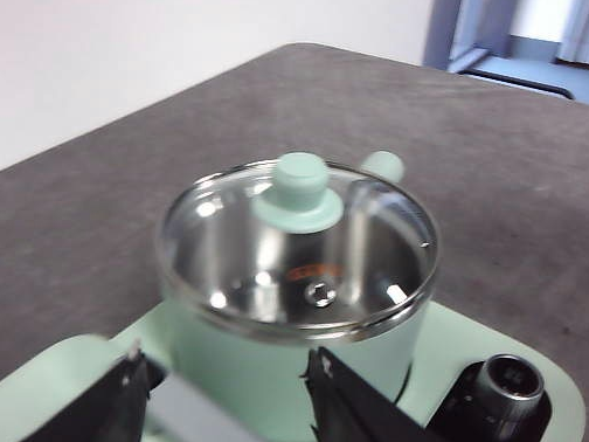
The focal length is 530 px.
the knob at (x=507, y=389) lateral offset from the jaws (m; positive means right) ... 0.159
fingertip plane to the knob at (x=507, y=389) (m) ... 0.153
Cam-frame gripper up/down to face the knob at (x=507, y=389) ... down
